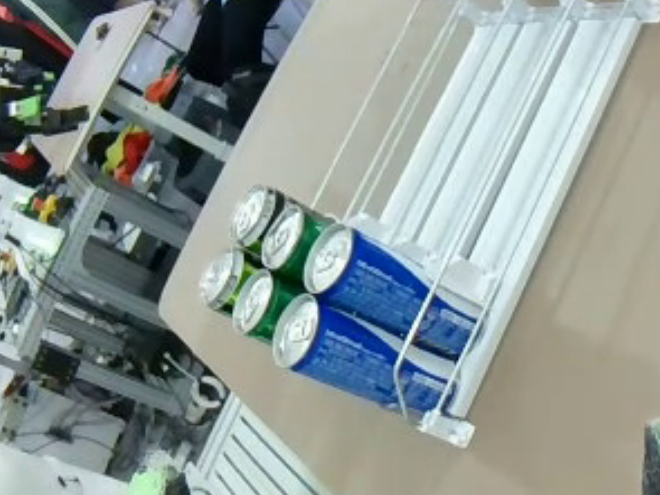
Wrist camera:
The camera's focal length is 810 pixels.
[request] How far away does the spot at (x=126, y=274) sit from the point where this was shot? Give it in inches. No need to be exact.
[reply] 124 in or so.
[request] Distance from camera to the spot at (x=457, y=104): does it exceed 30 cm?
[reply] yes
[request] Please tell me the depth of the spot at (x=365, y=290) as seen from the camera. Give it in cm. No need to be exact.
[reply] 54 cm or so.
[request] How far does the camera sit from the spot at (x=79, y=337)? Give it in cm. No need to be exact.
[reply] It's roughly 307 cm from the lens.
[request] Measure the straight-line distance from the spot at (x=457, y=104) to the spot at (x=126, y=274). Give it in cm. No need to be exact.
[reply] Estimated: 258 cm.
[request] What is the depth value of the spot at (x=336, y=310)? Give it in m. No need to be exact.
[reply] The spot at (x=336, y=310) sits about 0.55 m away.
